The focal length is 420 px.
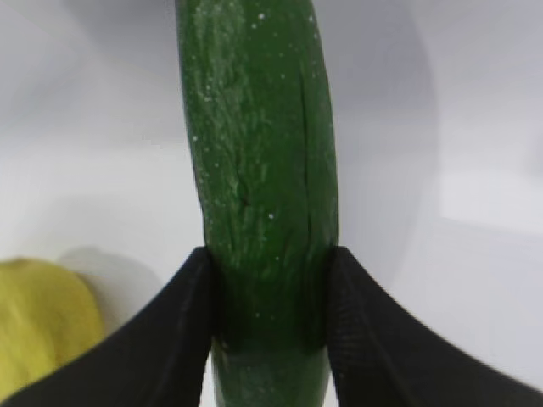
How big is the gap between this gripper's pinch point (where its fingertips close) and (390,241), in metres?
0.085

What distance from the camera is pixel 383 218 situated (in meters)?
0.187

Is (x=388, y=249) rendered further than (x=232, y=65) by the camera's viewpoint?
Yes

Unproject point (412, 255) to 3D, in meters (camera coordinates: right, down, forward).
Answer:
(0.062, 0.030, 0.187)

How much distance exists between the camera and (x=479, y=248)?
0.187m

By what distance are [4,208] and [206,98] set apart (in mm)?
153

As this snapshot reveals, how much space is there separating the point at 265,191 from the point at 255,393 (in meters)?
0.057

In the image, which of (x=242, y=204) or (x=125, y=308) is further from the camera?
(x=125, y=308)

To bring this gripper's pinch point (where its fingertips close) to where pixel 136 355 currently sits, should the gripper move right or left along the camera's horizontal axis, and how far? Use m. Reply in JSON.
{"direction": "left", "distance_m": 0.021}

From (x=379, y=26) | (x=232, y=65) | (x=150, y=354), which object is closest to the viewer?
(x=150, y=354)

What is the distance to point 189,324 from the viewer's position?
8.2cm

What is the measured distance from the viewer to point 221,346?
0.114 meters

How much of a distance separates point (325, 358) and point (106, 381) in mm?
73

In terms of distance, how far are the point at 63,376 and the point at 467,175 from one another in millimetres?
175

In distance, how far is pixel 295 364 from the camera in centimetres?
11.3

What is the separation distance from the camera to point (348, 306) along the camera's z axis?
90 millimetres

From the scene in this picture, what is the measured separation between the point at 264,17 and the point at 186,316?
68 millimetres

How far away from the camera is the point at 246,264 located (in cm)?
10.3

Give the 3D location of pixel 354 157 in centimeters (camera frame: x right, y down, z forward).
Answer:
(3.6, -1.4, 18.6)

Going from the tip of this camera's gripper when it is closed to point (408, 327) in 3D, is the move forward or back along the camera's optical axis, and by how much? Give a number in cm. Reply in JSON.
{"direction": "back", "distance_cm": 4.3}

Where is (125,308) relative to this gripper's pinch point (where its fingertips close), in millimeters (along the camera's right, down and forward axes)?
(-70, 32, 80)

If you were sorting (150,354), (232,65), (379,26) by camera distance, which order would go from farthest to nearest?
(379,26) > (232,65) > (150,354)

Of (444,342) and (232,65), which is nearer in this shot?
(444,342)

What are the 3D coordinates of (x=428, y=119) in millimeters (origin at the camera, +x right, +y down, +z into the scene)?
(69, -31, 187)

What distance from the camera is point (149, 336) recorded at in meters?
0.075

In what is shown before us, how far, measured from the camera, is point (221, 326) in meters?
0.112
